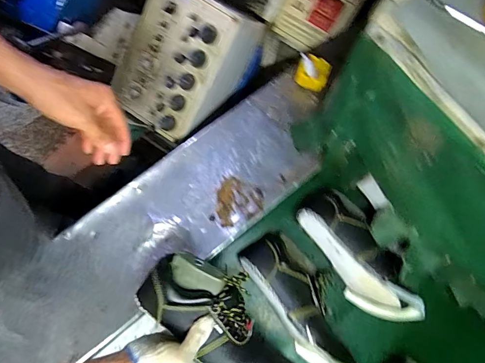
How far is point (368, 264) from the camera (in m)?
0.64
